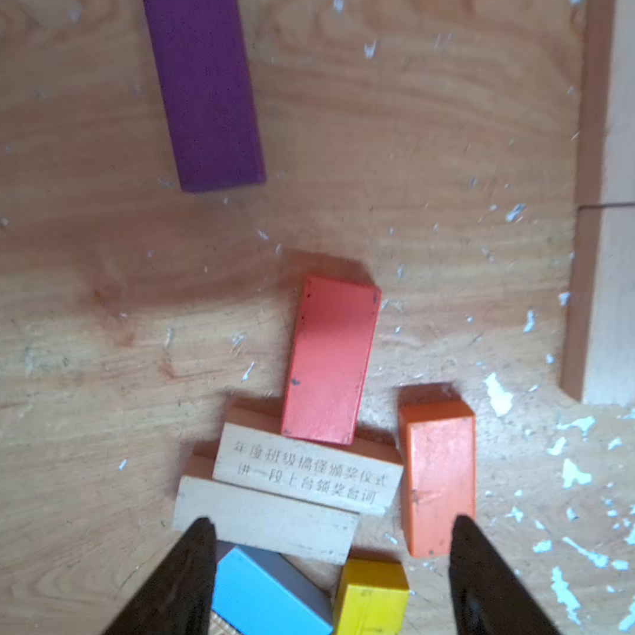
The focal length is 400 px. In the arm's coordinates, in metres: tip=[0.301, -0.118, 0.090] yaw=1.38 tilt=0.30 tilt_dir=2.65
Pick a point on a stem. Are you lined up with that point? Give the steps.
Stem: pixel (622, 154)
Spot straight below the gripper: (318, 420)
Gap right in the picture ≈ 0.114 m
Gap up in the picture ≈ 0.094 m
Picture right, in the arm's axes = (cos(yaw), sin(yaw)) = (cos(1.38), sin(1.38)) = (0.190, 0.982)
Picture up, in the arm's axes = (-sin(yaw), cos(yaw)) = (-0.982, 0.190)
Move = gap right * picture right + gap up * picture up = 0.114 * (0.190, 0.982) + 0.094 * (-0.982, 0.190) = (-0.071, 0.130) m
Goal = tip + move = (0.301, -0.118) + (-0.071, 0.130) = (0.230, 0.012) m
Length of the move = sqrt((-0.071)^2 + 0.130^2) = 0.148 m
Lined up (within 0.02 m)? 0.148 >= 0.02, so no
